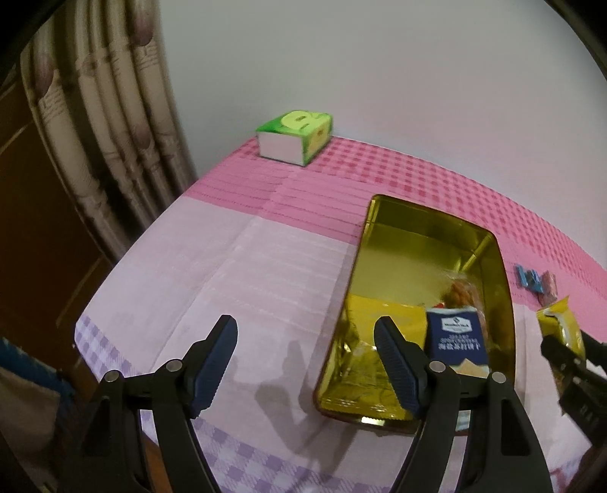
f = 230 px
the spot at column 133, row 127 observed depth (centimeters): 47.1
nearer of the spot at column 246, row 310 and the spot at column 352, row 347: spot at column 352, row 347
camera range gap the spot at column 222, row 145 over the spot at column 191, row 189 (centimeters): 27.3
